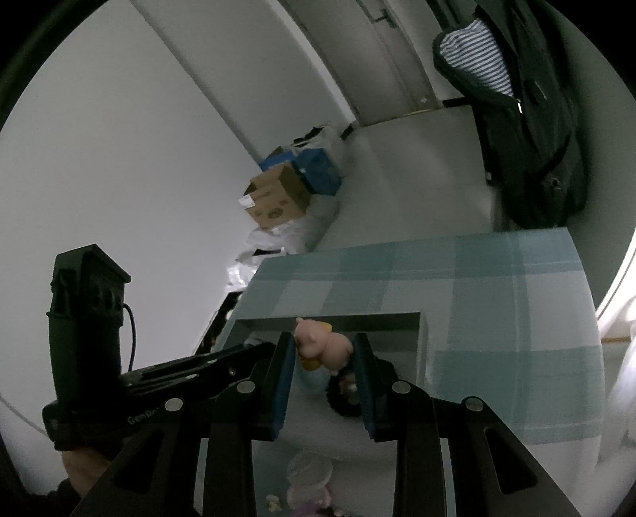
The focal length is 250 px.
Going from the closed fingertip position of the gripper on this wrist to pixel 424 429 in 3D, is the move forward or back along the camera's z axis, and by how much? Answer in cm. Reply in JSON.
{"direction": "back", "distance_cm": 7.4}

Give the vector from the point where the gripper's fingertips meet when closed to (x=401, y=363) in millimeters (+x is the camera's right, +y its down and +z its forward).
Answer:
(61, 34, 52)

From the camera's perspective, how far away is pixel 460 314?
18.7cm

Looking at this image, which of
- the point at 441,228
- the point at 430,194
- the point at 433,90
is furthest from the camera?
the point at 433,90

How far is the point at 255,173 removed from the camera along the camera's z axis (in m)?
1.236

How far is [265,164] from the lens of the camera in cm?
123.0

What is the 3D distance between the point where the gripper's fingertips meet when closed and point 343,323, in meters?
0.053

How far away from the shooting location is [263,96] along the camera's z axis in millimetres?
1253

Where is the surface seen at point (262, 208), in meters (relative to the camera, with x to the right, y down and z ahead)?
(-0.289, -0.322, 1.106)

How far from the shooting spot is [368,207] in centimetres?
113.9

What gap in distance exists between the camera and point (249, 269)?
1.074m

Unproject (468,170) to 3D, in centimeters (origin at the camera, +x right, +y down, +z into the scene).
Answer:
(69.7, -50.8, 95.3)

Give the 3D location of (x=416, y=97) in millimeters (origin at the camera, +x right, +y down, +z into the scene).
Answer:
(843, -1629, 1676)

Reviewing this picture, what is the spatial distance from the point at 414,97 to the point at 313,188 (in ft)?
5.038

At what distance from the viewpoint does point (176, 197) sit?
0.890 meters

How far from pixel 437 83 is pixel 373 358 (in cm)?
240.6

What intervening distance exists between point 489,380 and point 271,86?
187.3cm

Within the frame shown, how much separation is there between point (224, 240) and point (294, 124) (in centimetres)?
102.9

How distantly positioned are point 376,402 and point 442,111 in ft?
7.845

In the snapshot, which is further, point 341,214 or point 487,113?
point 341,214

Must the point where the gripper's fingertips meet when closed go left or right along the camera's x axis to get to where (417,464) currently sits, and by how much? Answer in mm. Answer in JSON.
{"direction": "right", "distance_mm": 22}

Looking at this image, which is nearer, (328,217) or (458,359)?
(458,359)

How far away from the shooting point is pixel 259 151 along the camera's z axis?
127.2cm

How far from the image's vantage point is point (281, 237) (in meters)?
1.109

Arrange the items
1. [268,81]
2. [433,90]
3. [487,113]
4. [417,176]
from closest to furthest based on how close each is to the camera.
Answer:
[487,113], [417,176], [268,81], [433,90]

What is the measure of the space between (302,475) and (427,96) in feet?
8.211

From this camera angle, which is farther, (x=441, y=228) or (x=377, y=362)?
(x=441, y=228)
